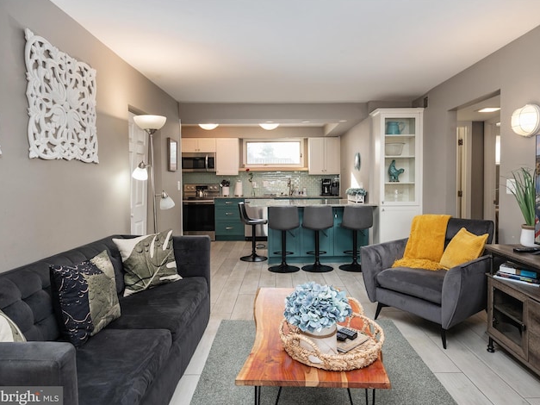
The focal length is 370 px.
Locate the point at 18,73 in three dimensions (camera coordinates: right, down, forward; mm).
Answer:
(-1524, -781, 2273)

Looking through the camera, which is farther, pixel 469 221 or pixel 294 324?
pixel 469 221

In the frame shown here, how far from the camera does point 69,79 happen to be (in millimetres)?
2767

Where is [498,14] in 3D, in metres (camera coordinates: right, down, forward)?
(1.73, -1.43, 2.83)

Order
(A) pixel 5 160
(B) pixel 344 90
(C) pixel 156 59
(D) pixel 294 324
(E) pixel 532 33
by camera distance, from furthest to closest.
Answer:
(B) pixel 344 90
(C) pixel 156 59
(E) pixel 532 33
(A) pixel 5 160
(D) pixel 294 324

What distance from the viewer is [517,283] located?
2.62 metres

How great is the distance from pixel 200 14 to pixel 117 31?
82 centimetres

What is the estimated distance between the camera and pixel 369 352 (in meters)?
1.69

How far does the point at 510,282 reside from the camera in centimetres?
265

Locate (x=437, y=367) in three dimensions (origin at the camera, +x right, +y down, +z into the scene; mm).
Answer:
(1152, 1137, 2581)

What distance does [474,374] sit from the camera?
2482 millimetres

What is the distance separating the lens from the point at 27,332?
1775mm

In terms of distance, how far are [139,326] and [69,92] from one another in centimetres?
178

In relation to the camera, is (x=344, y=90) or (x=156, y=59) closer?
(x=156, y=59)

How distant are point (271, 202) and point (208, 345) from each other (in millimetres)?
3350

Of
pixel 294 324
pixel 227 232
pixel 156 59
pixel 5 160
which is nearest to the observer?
pixel 294 324

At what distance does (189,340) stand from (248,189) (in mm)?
6347

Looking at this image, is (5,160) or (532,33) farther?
(532,33)

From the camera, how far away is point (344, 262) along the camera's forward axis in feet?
19.1

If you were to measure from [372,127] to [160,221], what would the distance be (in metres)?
3.56

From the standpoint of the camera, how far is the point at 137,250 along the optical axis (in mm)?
2897

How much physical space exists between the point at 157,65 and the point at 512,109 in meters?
3.56

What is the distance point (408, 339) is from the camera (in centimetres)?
305
